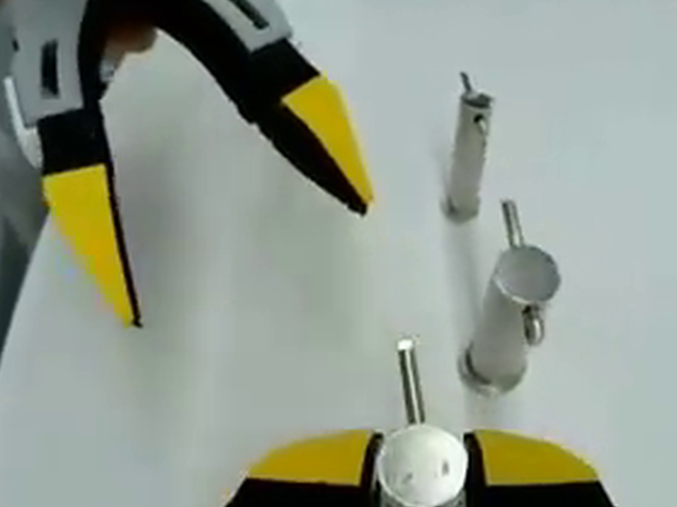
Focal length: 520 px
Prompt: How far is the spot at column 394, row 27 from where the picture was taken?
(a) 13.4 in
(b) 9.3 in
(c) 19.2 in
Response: a

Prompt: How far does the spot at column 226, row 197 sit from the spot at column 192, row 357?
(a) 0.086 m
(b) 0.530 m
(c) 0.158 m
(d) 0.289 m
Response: a

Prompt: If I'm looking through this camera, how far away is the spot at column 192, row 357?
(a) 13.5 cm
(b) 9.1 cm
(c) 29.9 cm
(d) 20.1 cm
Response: d

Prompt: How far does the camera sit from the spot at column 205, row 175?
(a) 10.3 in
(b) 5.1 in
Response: a

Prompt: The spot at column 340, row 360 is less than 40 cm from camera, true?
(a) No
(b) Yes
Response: b

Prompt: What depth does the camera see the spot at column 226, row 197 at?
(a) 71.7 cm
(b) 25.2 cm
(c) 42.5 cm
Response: b

